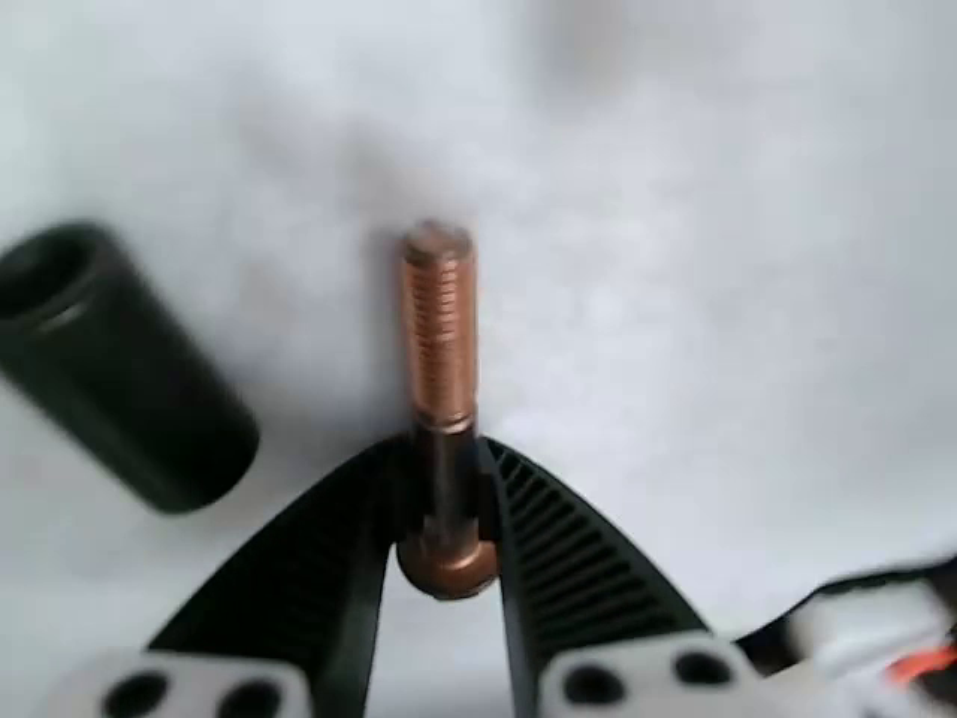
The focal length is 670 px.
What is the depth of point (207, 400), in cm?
9.0
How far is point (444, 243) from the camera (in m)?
0.088
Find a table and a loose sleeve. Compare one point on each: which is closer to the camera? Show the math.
Table: at (718, 223), depth ~ 9.9 cm
Loose sleeve: at (121, 368), depth ~ 7.8 cm
Compare the depths: 7.8 < 9.9
Closer to the camera: loose sleeve
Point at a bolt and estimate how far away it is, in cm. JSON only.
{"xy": [438, 322], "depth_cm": 9.4}
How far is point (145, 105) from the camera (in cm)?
7.0
